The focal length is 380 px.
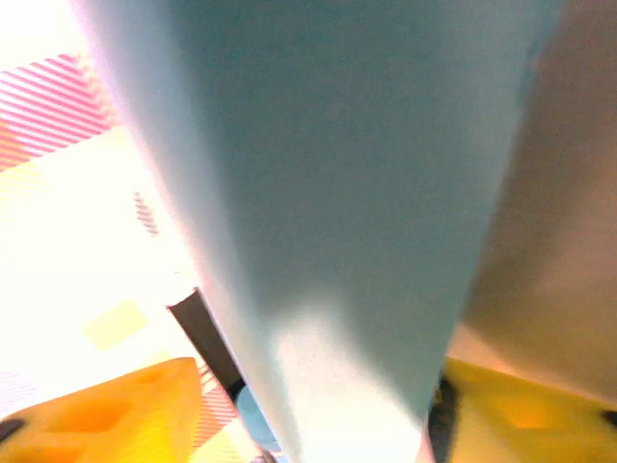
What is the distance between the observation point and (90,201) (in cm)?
45.7

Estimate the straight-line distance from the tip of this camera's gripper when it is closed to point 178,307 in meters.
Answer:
0.40

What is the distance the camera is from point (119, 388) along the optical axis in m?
0.07

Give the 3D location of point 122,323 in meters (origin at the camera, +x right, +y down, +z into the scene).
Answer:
(-0.294, 0.147, 0.611)

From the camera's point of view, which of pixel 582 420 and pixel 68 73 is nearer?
pixel 582 420

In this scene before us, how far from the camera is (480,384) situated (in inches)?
2.89

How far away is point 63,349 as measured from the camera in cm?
56.4

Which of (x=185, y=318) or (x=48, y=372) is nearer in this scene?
(x=185, y=318)

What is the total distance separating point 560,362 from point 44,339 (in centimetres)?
63.4

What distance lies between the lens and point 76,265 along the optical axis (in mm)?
497

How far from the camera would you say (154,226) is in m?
0.54

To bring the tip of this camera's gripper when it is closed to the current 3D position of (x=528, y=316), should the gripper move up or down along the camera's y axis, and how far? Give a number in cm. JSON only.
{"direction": "up", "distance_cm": 1.9}

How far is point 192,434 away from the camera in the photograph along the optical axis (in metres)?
0.09

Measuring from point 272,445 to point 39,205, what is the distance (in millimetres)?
359

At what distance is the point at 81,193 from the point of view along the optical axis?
446mm

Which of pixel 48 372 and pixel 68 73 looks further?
pixel 48 372

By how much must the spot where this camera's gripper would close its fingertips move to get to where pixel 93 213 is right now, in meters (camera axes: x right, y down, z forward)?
(-0.264, -0.059, 0.377)

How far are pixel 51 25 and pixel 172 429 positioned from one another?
401 mm

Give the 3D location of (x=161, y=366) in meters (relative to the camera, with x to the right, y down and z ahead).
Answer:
(-0.032, 0.030, 0.084)

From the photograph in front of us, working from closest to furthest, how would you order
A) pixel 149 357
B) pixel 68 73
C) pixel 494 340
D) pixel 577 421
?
pixel 577 421
pixel 494 340
pixel 68 73
pixel 149 357

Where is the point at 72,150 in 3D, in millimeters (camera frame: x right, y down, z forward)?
(-254, -90, 412)

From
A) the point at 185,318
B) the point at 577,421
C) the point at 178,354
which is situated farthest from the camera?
the point at 178,354

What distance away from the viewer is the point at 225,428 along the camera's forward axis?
2.579 feet

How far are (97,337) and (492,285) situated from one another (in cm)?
65.3

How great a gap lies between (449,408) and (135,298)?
60.3 cm

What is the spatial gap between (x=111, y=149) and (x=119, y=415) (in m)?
0.43

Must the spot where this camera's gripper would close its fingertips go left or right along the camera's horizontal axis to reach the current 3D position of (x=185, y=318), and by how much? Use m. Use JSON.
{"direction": "left", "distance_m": 0.139}
